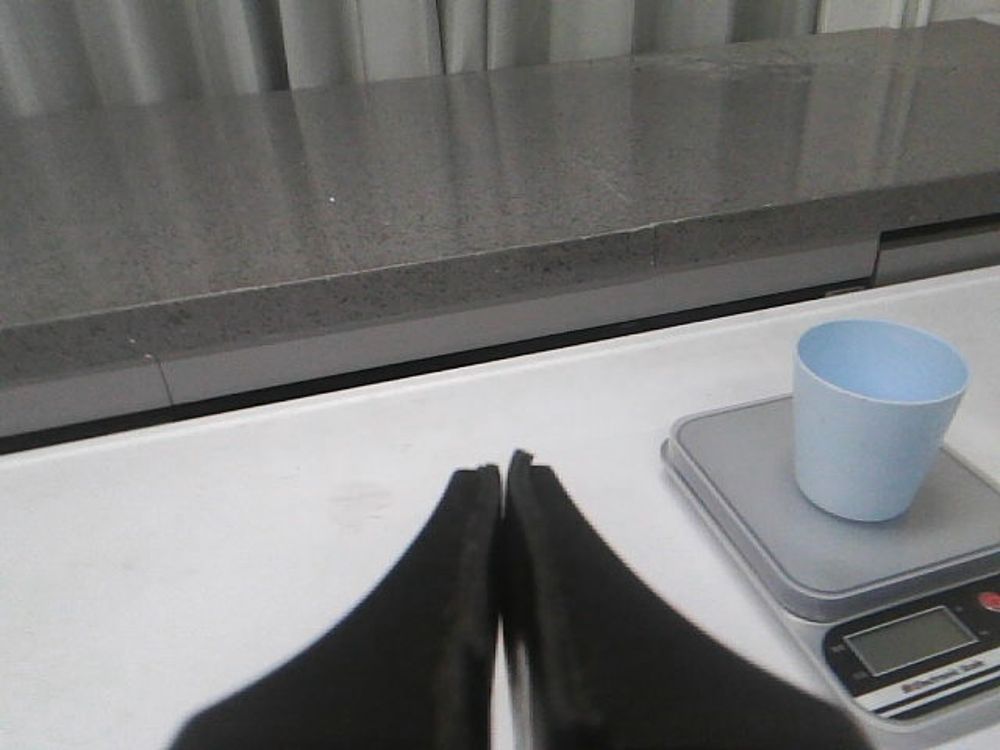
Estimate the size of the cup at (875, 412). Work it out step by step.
Actual size ~ 9.9 cm
Edge pixels: (862, 521), (887, 322)
Size in the image = sqrt((887 - 862)**2 + (521 - 322)**2) = 201 px
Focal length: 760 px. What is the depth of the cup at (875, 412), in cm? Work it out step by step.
Distance = focal length * actual size / size in the image = 760 * 9.9 / 201 = 37.4 cm
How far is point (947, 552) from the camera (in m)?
0.368
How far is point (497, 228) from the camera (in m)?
0.591
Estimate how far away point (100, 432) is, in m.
0.557
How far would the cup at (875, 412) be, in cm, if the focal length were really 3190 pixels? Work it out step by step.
Distance = focal length * actual size / size in the image = 3190 * 9.9 / 201 = 157.1 cm
